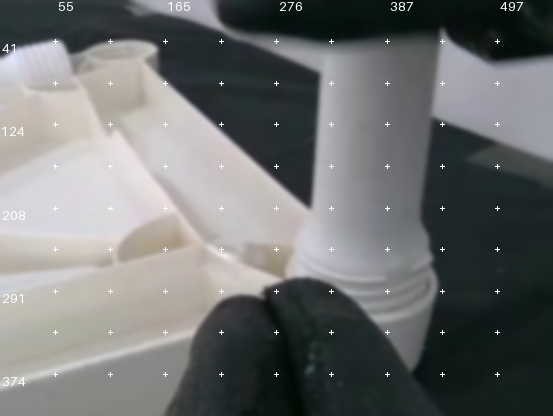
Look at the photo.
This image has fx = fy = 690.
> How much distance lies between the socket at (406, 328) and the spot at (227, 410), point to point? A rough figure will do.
0.19 metres
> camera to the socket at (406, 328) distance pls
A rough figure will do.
0.25 metres
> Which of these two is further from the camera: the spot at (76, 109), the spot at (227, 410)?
The spot at (76, 109)
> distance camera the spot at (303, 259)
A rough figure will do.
0.25 metres
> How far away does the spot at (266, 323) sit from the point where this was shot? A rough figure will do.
0.08 metres
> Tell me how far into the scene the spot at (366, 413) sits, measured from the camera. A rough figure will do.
0.07 metres
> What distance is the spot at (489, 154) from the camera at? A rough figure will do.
0.48 metres
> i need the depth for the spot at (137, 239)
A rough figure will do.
0.27 metres
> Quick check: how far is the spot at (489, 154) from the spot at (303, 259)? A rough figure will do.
0.27 metres
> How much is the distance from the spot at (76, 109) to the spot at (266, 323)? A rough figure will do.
0.38 metres
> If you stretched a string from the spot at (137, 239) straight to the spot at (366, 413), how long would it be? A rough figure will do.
0.21 metres
